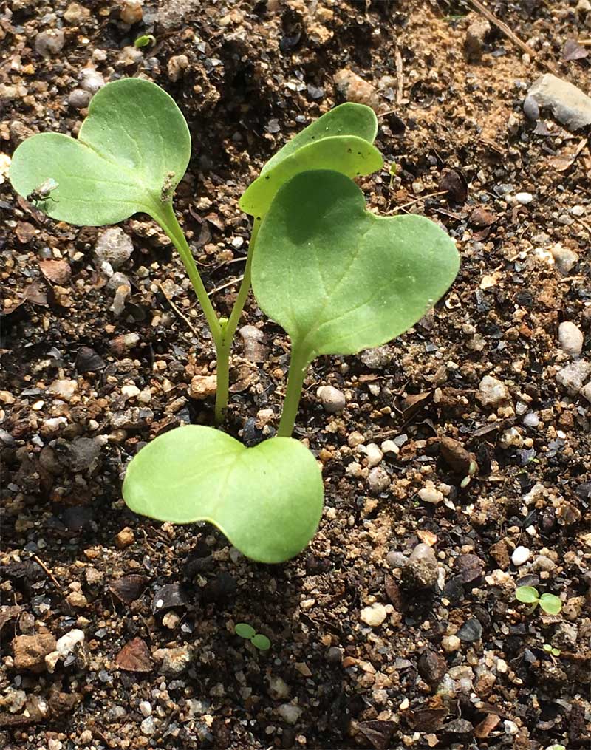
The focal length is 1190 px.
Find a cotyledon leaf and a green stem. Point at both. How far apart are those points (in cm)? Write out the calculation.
Cotyledon leaf: at (346, 266), depth ≈ 12.8 cm
Green stem: at (190, 267), depth ≈ 13.9 cm
Offset across the image ≈ 1.8 cm
Depth offset = 13.9 − 12.8 = 1.1 cm
Straight-line distance = √(offset across the image² + depth offset²) = √(1.8² + 1.1²) = 2.1 cm
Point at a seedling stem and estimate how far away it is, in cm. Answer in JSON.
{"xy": [293, 391], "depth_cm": 13.3}
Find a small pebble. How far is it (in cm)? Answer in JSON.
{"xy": [113, 247], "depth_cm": 15.6}
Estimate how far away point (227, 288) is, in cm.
15.9
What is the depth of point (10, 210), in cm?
15.4
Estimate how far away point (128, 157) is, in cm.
13.9
